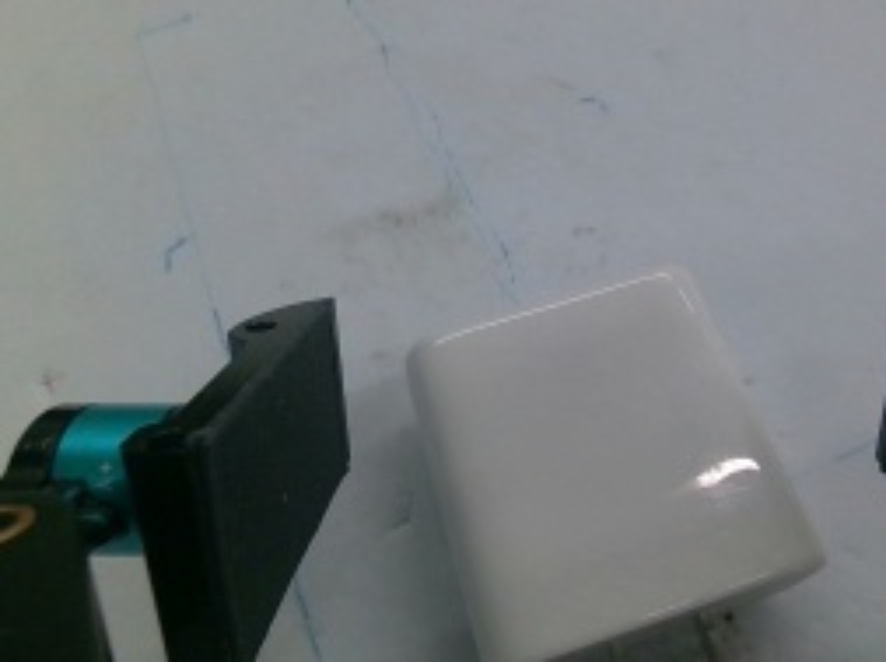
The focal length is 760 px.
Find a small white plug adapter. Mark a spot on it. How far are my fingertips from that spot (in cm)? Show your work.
Where the fingertips would meet: pixel (611, 390), depth: about 11.4 cm
Small white plug adapter: pixel (614, 478), depth: about 10.3 cm
Forward = object depth - fingertip depth = 10.3 - 11.4 = -1.1 cm
Right of the fingertips: about 0.0 cm
Down from the fingertips: about 1.1 cm
Straight-line distance = sqrt(forward^2 + right^2 + down^2) = sqrt((-1.1)^2 + 0.0^2 + 1.1^2) = 1.6 cm
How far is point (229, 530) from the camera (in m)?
0.070
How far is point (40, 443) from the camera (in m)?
0.076
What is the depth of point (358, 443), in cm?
13.2
